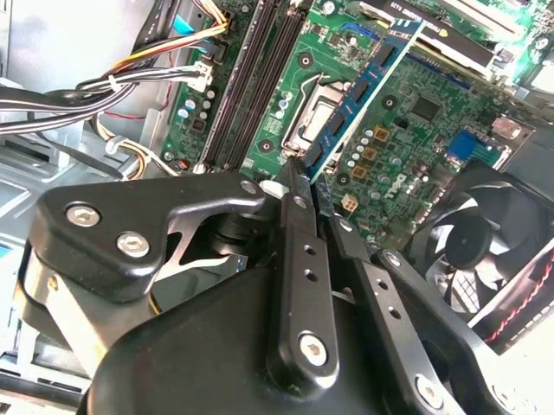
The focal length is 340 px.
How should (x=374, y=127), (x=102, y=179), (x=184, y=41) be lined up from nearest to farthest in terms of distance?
(x=184, y=41) < (x=102, y=179) < (x=374, y=127)

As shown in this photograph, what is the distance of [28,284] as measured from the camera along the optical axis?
0.259 ft

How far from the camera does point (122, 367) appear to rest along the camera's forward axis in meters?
0.06

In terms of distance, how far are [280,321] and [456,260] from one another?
0.19m

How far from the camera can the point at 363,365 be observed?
0.250 feet

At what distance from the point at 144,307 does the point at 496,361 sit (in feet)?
0.30

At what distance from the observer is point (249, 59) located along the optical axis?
0.830 ft

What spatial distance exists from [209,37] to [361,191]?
0.18 m

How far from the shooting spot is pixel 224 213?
0.11m

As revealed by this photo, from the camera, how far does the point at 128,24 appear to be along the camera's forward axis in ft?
0.87

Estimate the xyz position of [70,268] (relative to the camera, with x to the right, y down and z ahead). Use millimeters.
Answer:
(-42, 13, 70)

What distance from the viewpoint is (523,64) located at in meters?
0.26

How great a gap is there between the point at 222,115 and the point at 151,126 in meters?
0.07

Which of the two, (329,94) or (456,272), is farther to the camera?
(329,94)

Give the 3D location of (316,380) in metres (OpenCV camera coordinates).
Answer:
(0.007, 0.032, 0.061)

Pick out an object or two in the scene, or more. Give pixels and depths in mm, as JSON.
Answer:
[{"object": "black fan", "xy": [472, 242], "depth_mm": 216}, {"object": "motherboard", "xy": [415, 148], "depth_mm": 292}]

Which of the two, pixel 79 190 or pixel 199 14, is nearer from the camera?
pixel 79 190

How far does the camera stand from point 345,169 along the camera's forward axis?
0.30 meters
